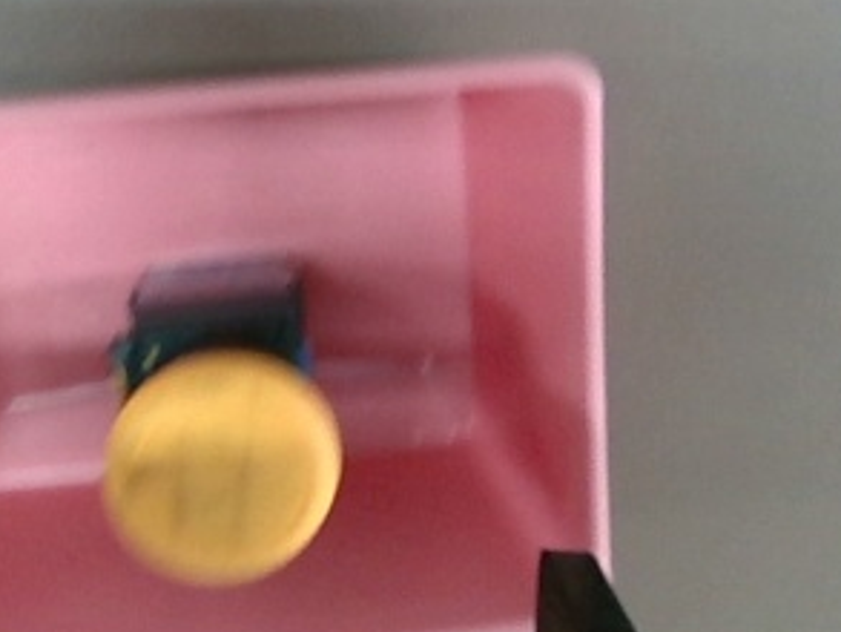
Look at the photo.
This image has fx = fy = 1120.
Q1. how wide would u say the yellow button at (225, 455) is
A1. About 38 mm.

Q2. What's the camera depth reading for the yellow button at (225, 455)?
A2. About 182 mm.

